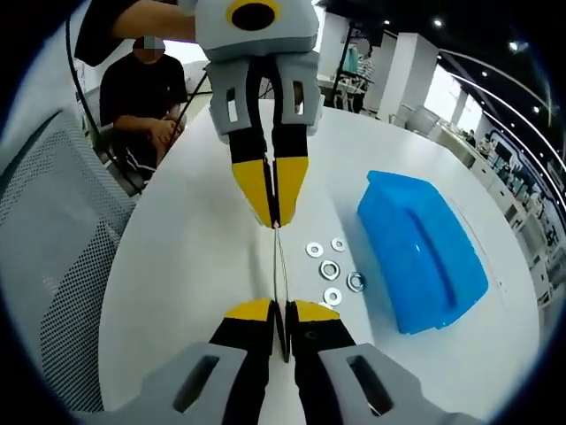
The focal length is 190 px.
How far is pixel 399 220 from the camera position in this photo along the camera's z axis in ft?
0.46

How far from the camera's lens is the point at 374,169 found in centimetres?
29.5

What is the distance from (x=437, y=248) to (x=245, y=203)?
248 millimetres

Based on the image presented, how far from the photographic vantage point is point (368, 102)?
362.6cm

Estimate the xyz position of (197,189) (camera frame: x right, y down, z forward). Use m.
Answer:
(-0.102, -0.032, 0.202)

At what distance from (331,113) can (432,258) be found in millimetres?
494

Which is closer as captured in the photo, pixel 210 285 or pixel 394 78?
pixel 210 285

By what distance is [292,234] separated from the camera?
0.585 feet

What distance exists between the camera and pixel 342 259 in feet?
0.54

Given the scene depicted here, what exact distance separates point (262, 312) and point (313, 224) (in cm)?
11.8

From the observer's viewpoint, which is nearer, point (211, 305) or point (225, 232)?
point (211, 305)

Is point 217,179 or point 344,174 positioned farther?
point 344,174

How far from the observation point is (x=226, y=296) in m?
0.13

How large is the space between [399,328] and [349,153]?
11.61 inches

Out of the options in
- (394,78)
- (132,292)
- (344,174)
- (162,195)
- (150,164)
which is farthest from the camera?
(394,78)

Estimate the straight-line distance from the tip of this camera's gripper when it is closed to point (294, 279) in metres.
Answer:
0.02

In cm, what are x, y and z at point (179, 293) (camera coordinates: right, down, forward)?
(-8.2, 6.1, 12.2)

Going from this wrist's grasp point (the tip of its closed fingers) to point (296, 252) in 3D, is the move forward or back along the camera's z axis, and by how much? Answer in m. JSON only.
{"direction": "forward", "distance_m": 0.039}

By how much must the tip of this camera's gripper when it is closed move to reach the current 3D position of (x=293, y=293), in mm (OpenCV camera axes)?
(3, -1, 13)

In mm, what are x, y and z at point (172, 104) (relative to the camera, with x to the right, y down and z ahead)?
(-554, -554, 686)

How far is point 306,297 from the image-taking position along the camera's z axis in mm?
137

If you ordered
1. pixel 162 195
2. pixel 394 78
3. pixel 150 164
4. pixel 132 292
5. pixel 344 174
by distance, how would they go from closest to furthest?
pixel 132 292
pixel 162 195
pixel 344 174
pixel 150 164
pixel 394 78

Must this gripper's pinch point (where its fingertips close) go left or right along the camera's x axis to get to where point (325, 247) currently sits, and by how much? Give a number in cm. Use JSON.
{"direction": "right", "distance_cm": 3.6}

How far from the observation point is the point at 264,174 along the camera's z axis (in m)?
0.12

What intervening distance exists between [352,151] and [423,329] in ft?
1.03

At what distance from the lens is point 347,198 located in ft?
0.74

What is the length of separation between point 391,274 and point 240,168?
6.09 inches
